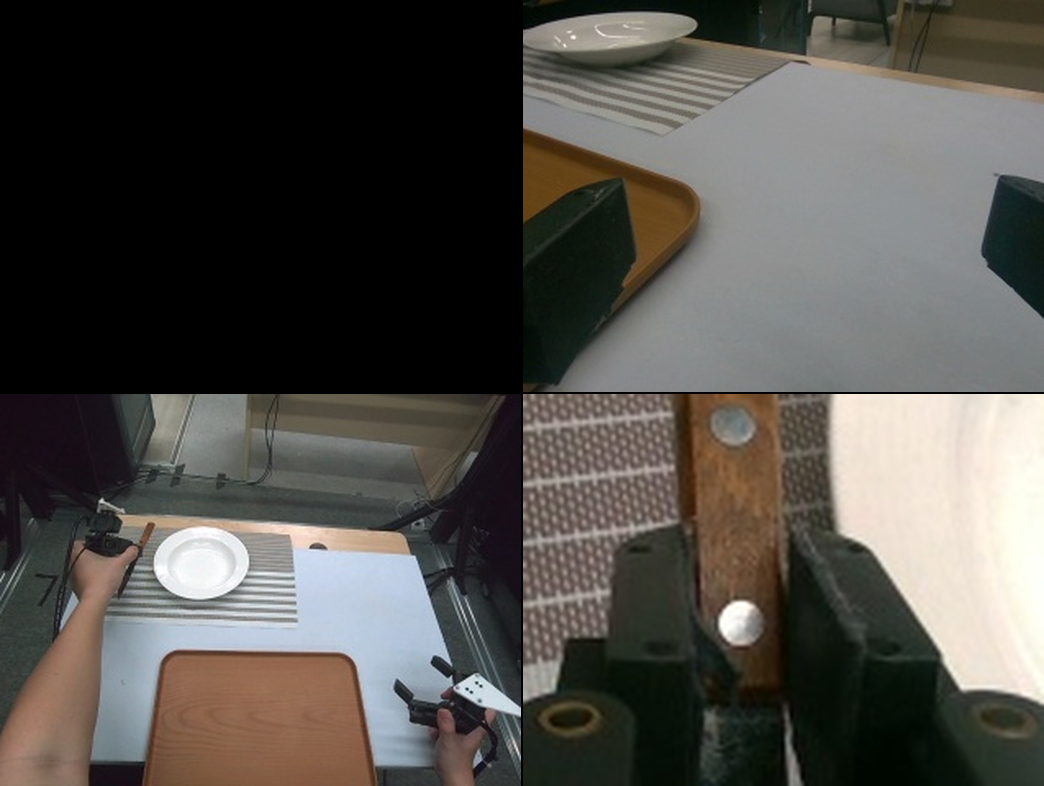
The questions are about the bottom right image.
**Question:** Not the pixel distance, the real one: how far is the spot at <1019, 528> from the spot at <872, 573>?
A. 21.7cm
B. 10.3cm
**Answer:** B

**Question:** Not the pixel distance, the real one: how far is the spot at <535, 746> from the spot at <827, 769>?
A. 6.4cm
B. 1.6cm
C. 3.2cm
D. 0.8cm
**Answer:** C

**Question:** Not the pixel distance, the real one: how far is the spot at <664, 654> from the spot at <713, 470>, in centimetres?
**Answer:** 3.1cm

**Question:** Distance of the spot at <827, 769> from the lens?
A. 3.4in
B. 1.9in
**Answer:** A

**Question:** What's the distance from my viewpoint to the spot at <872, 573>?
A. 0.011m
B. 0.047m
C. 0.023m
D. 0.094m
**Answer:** D

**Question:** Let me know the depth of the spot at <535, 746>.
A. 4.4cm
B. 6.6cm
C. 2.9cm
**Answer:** B

